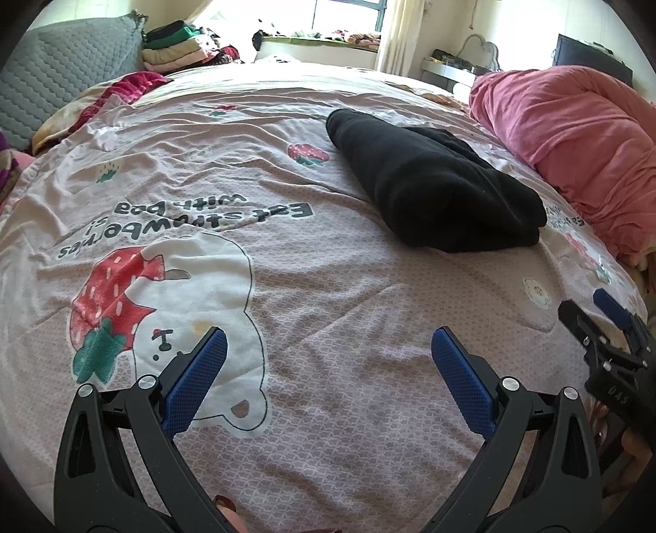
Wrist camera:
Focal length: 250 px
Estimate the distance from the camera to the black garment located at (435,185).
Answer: 15.3 cm
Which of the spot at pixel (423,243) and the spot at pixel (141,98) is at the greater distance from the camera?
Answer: the spot at pixel (141,98)
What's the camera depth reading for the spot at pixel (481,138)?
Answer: 52.8 cm
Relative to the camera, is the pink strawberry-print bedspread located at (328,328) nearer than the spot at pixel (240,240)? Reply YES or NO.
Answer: YES
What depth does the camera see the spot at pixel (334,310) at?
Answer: 14.8 cm
